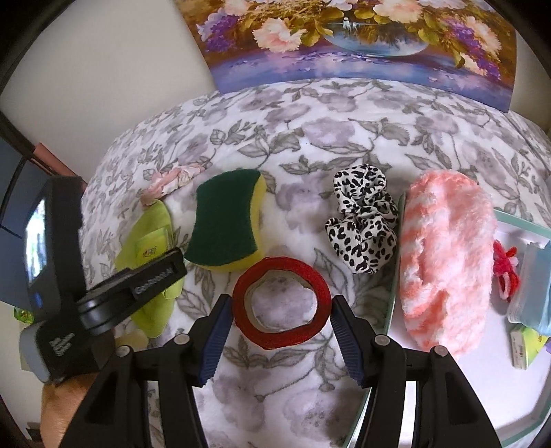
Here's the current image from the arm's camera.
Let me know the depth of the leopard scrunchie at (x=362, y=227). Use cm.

14.1 cm

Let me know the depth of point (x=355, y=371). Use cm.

6.8 cm

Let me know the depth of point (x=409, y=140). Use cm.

19.1 cm

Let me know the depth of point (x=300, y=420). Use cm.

13.2 cm

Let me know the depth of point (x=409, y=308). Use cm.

10.4 cm

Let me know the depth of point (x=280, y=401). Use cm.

14.3 cm

